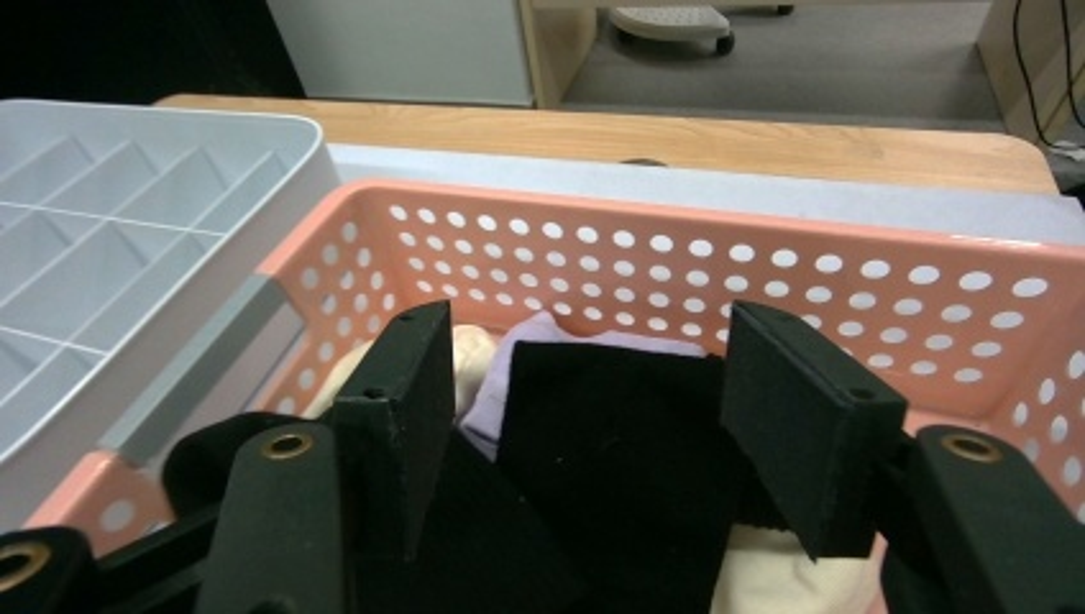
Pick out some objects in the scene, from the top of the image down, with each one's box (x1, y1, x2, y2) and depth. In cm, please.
1. white divided tray: [0, 100, 338, 530], 31.3 cm
2. pink plastic basket: [33, 182, 1085, 550], 19.6 cm
3. lavender cloth: [458, 312, 706, 460], 20.1 cm
4. black cloth: [496, 343, 747, 614], 17.4 cm
5. black cloth: [161, 412, 299, 517], 16.0 cm
6. cream cloth: [711, 524, 880, 614], 18.0 cm

